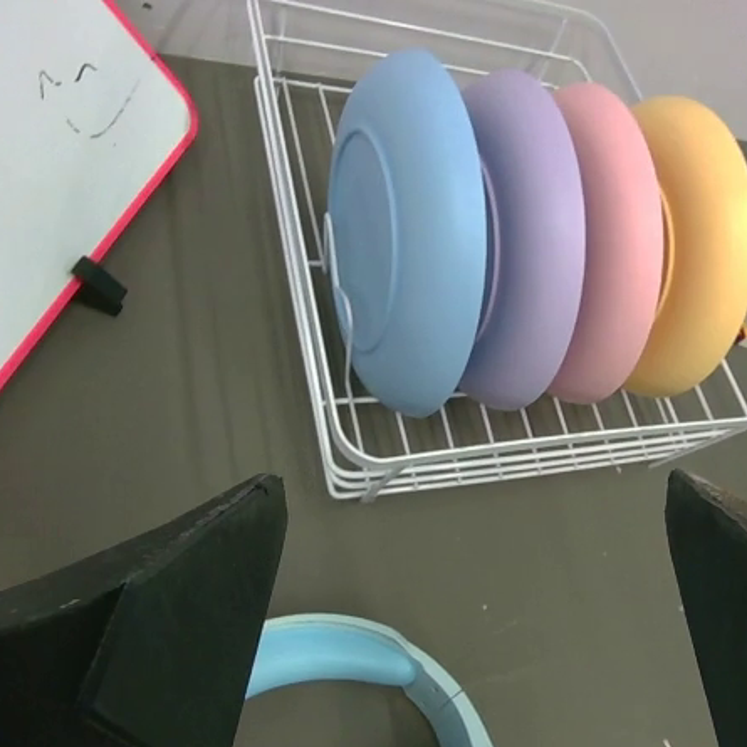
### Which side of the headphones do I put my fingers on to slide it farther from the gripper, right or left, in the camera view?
right

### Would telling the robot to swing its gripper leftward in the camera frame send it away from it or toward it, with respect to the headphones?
toward it

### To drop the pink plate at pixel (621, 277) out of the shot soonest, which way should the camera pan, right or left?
left

